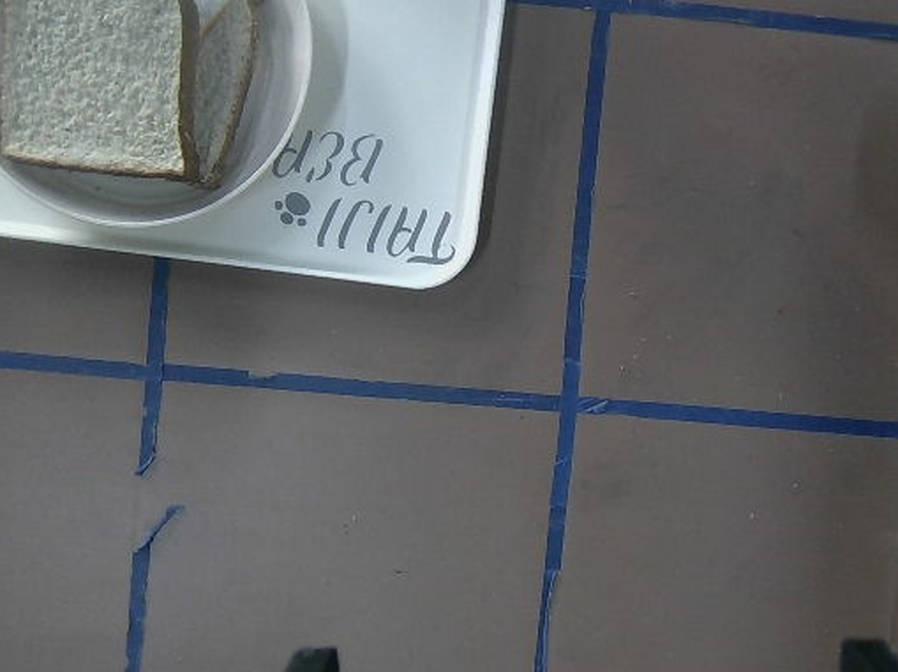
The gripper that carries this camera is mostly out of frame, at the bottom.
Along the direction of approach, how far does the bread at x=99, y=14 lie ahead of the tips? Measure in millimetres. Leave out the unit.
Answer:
298
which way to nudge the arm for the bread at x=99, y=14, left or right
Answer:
left
